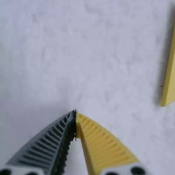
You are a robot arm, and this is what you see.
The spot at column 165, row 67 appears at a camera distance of 14 cm.
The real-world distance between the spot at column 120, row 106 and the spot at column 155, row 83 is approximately 3 cm.
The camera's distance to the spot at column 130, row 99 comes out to 13 cm.
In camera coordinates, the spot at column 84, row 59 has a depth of 14 cm.
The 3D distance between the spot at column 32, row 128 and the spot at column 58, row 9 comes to 11 cm.
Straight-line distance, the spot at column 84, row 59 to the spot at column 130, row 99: 5 cm.
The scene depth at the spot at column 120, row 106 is 13 cm.
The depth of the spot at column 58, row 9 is 15 cm.
